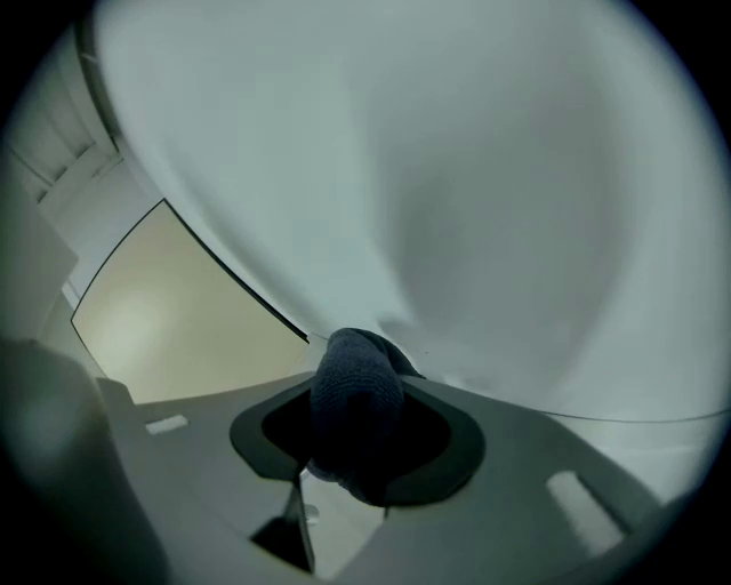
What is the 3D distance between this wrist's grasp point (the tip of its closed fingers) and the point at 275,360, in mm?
853

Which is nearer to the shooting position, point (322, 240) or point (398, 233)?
point (398, 233)

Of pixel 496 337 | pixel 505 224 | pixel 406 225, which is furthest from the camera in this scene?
pixel 496 337

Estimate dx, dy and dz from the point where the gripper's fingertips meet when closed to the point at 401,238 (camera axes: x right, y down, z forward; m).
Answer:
(0.029, -0.079, -0.019)

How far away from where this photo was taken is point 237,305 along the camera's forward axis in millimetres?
730

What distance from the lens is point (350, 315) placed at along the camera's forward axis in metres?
0.235

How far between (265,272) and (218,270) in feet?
2.058

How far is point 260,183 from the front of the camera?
11.0 centimetres

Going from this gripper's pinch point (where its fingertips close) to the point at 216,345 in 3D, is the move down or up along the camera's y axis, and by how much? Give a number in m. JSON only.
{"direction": "down", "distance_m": 0.218}

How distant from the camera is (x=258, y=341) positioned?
758 millimetres

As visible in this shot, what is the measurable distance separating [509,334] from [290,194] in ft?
0.567

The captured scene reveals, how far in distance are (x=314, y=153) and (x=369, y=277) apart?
9.0cm

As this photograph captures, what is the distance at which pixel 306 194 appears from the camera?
97mm

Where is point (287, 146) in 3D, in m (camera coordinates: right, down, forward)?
(-0.039, -0.076, 0.073)

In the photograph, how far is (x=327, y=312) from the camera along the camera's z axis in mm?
290

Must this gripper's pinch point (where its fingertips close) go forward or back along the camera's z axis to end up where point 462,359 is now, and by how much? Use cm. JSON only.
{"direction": "forward", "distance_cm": 4.3}

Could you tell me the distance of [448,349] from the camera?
5.85 inches

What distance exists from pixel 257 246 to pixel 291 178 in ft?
0.557

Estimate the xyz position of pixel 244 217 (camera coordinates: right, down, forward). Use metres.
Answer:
(-0.134, -0.083, 0.173)

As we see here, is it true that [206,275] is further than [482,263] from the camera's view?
Yes

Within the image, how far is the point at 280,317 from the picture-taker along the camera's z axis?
821 mm

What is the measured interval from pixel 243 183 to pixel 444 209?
0.520 feet

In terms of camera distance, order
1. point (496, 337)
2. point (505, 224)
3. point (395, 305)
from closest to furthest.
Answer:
point (505, 224)
point (496, 337)
point (395, 305)

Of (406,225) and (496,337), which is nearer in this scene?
(406,225)

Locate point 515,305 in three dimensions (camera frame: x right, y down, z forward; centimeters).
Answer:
(8.3, 0.9, 7.3)

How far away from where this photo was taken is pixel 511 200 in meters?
0.044

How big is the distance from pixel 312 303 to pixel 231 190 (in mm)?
213
